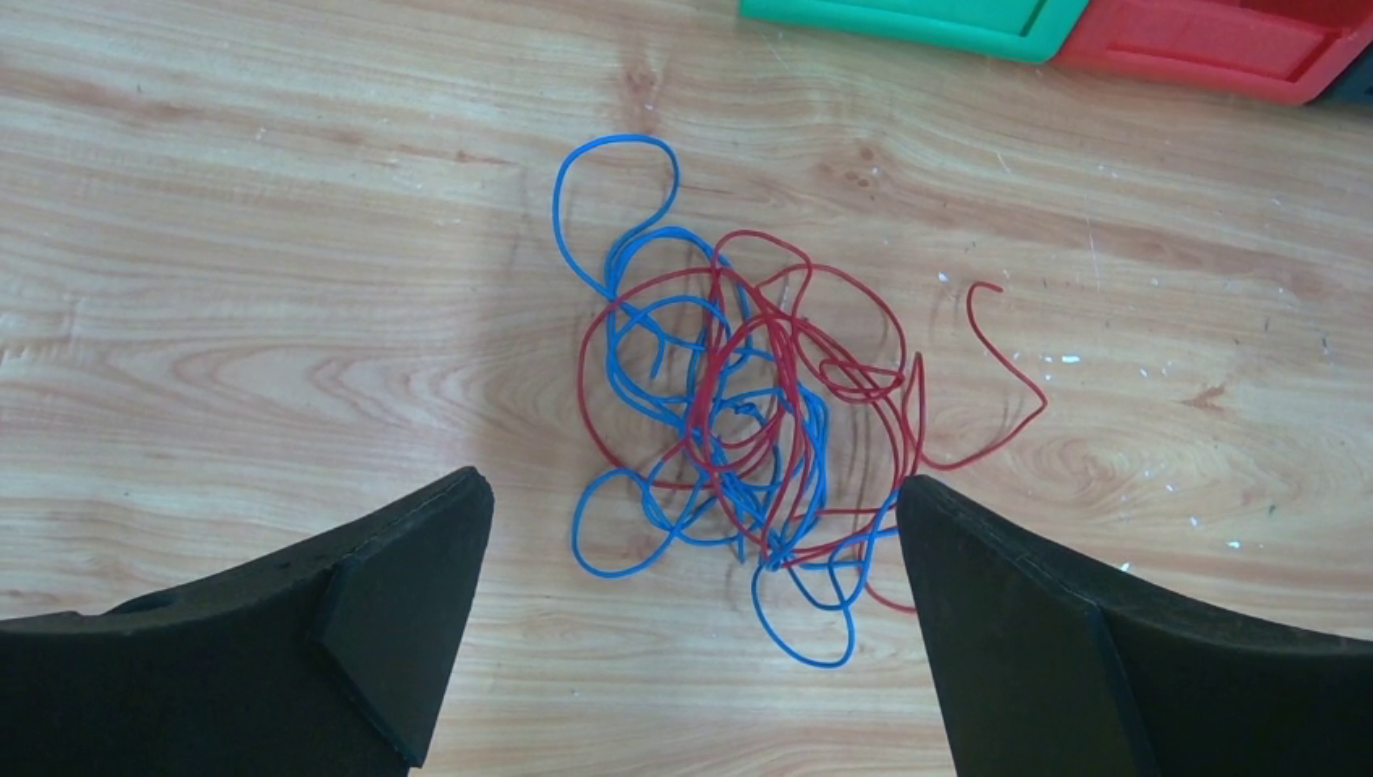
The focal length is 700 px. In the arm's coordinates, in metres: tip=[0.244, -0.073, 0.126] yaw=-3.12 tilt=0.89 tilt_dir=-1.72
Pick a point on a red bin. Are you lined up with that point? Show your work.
Red bin: pixel (1265, 49)
Spot straight below the gripper: (635, 443)
Gap right in the image ~ 0.232 m
Gap up in the image ~ 0.155 m
Image right, in the arm's axes = (cos(yaw), sin(yaw)) = (cos(-3.12), sin(-3.12)) = (-1.000, -0.022)
Image up, in the arm's axes = (-sin(yaw), cos(yaw)) = (0.022, -1.000)
Move = gap right * image right + gap up * image up = 0.232 * (-1.000, -0.022) + 0.155 * (0.022, -1.000) = (-0.229, -0.160) m
Goal = tip + move = (0.244, -0.073) + (-0.229, -0.160) = (0.015, -0.233) m
Distance to move = sqrt((-0.229)**2 + (-0.160)**2) = 0.279 m
Lined up (within 0.02 m)? 0.279 >= 0.02, so no
